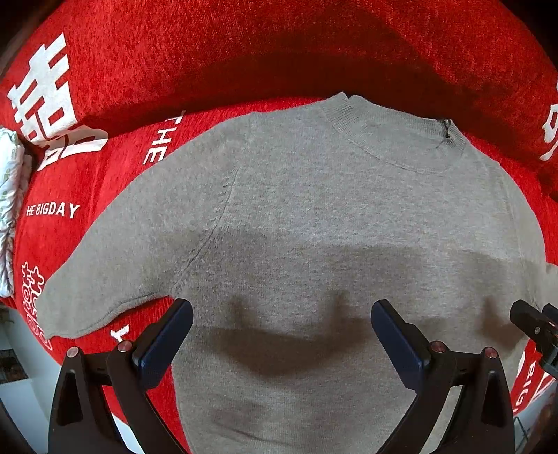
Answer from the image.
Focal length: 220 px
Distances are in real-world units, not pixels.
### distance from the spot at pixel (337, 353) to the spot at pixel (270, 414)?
About 76 mm.

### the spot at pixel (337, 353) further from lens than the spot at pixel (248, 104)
No.

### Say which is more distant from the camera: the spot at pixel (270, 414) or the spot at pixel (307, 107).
The spot at pixel (307, 107).

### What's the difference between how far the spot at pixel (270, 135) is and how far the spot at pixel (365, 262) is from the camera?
About 35 mm.

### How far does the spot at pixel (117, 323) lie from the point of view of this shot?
About 172 mm.

